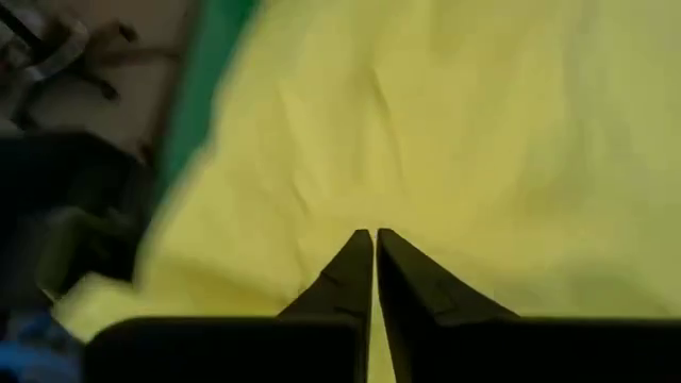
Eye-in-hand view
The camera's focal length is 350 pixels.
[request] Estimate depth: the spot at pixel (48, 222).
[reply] 169 mm
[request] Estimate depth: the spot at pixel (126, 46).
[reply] 1733 mm
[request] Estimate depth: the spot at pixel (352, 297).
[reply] 64 mm
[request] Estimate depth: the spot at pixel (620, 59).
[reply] 223 mm
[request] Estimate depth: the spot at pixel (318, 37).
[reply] 264 mm
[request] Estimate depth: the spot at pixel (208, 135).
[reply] 254 mm
